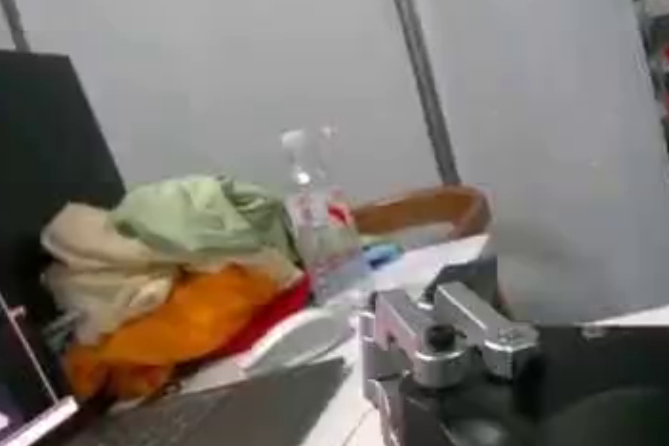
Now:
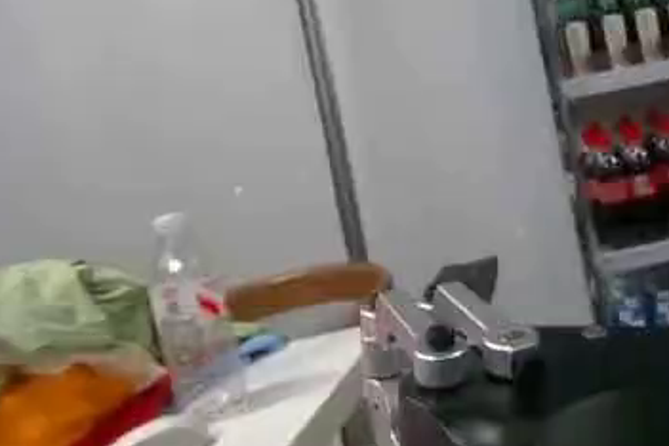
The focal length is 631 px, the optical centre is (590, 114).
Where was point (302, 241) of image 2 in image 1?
[399, 166]
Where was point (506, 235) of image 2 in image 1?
[592, 158]
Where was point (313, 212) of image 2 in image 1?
[409, 140]
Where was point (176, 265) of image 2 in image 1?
[305, 177]
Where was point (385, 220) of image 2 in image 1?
[476, 146]
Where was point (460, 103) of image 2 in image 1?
[541, 30]
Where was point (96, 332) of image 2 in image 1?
[242, 237]
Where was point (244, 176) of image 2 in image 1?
[344, 108]
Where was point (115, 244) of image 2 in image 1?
[237, 174]
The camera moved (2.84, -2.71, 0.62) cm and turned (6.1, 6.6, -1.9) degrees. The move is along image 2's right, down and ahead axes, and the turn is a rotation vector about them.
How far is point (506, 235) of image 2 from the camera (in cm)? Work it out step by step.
In image 1: (592, 158)
Lens distortion: small
Corrected for the turn = (592, 158) rotated by (-6.1, -6.6, 1.9) degrees = (516, 226)
Parallax in x = 516 − 506 = 10 px
Pixels from centre = 516 − 590 = -74 px
Depth = (focal length × move right − pixels from centre × move ahead) / parallax = (631 × 2.84 − (-74) × 0.62) / 10 = (1792.04 − (-45.88)) / 10 = 1837.92 / 10 = 183.8 cm
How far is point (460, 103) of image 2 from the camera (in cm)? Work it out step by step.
In image 1: (541, 30)
Lens distortion: small
Corrected for the turn = (541, 30) rotated by (-6.1, -6.6, 1.9) degrees = (469, 94)
Parallax in x = 469 − 460 = 9 px, too small to triangulate
Depth by eye ≈ 179.7 cm
